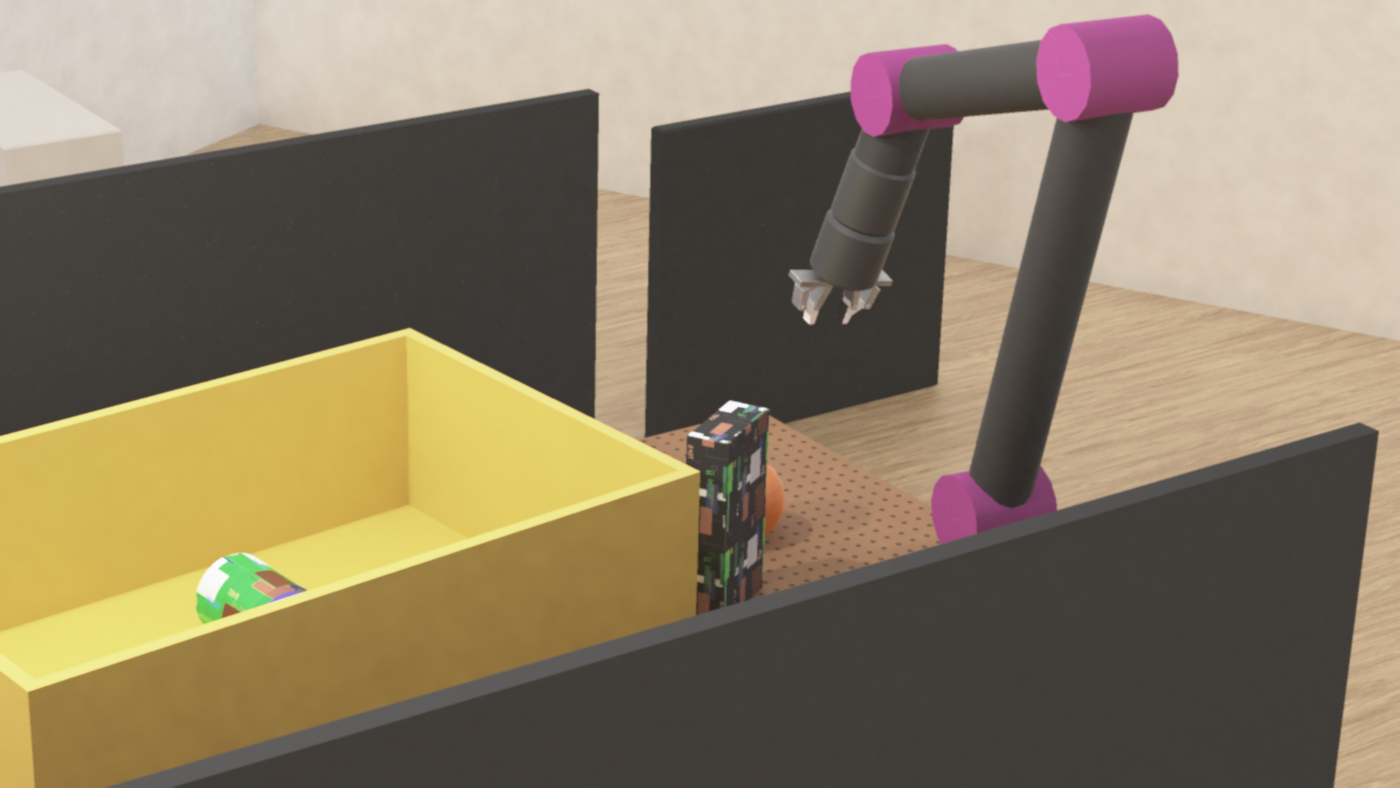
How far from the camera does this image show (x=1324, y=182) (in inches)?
213.96

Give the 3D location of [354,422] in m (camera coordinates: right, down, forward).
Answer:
(-0.308, 0.025, 2.545)

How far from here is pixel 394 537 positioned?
2.552 meters

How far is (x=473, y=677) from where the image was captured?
219.5 cm

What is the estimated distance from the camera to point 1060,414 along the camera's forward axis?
5084 mm

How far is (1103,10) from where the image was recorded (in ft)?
18.130

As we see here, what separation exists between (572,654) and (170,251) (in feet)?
3.627

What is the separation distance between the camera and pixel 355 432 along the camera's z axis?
2.549m

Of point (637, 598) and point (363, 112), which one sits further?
point (363, 112)

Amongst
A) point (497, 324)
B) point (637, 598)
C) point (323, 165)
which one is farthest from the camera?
point (497, 324)

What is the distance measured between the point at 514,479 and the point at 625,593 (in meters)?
0.238

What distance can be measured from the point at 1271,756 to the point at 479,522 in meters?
0.730

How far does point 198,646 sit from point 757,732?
40.9cm

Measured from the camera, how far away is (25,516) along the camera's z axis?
2345 mm

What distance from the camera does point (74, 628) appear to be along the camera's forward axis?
2.372 m

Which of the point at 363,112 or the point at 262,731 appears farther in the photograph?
the point at 363,112

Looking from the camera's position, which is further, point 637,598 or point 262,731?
point 637,598

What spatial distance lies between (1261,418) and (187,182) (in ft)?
9.124

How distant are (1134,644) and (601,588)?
16.95 inches

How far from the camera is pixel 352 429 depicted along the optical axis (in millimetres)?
2545

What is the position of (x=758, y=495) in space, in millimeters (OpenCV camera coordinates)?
(50, 87, 2431)

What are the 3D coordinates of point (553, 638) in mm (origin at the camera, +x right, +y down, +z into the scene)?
(-115, 192, 2240)

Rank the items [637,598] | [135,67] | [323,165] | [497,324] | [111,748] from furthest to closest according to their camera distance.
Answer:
[135,67]
[497,324]
[323,165]
[637,598]
[111,748]
